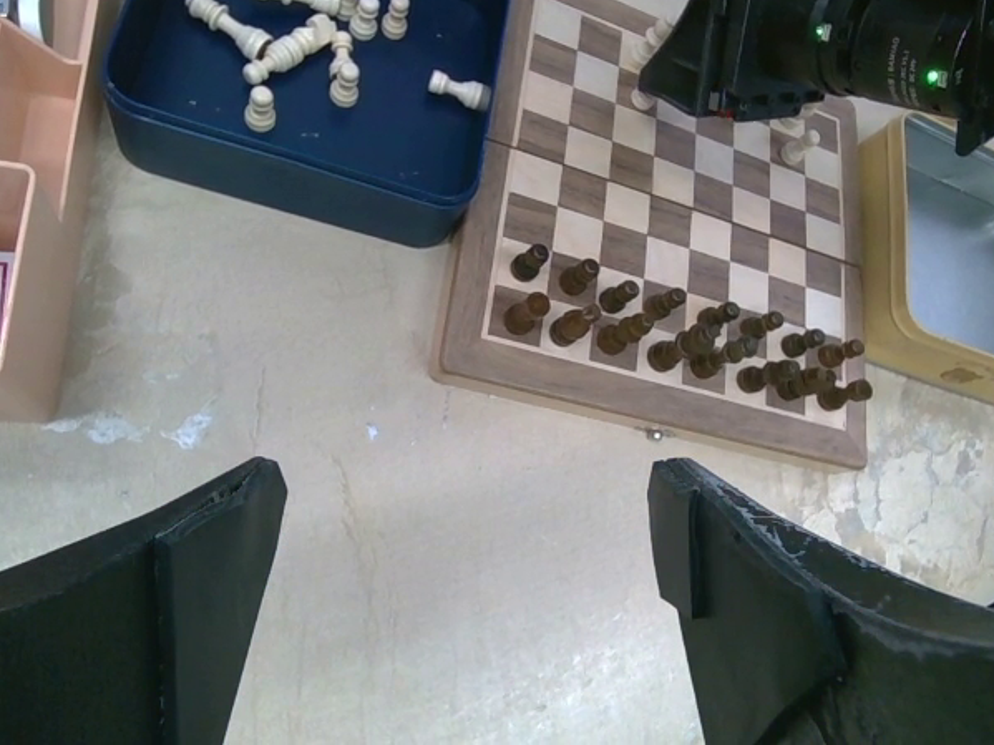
Is the board at 659,193 still farther away than 40 centimeters along the line the tool tip is pointing? (yes/no) No.
My fingers vs the board at 659,193: how far apart, left to right? 10.2 centimeters right.
left or right for the blue tray at 362,143 Left.
If the hand keeps moving straight where it points, how far until the fingertips are level with the blue tray at 362,143? 28.9 centimeters.
